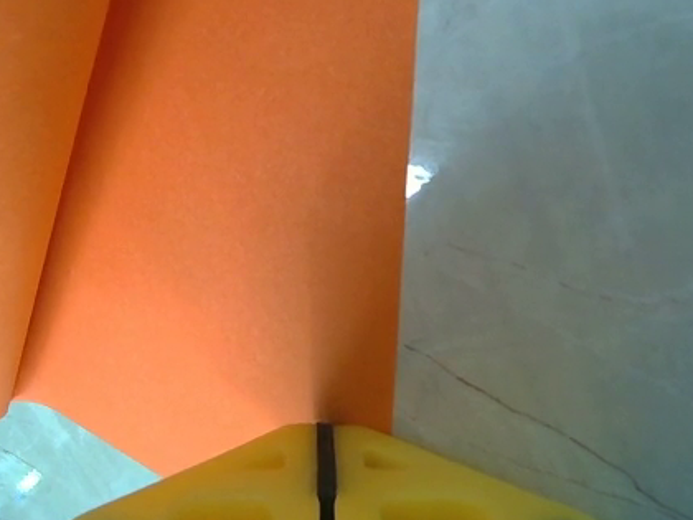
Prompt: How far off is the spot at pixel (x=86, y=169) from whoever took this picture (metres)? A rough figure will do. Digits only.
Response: 0.09

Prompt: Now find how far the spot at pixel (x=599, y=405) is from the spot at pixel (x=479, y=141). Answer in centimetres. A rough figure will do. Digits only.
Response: 3

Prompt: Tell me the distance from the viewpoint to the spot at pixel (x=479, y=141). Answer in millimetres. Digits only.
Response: 59

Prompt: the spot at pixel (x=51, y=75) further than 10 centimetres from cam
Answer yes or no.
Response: No

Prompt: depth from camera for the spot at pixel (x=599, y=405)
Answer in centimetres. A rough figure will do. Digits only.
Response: 7

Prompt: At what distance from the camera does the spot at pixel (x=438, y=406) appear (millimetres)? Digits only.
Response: 80

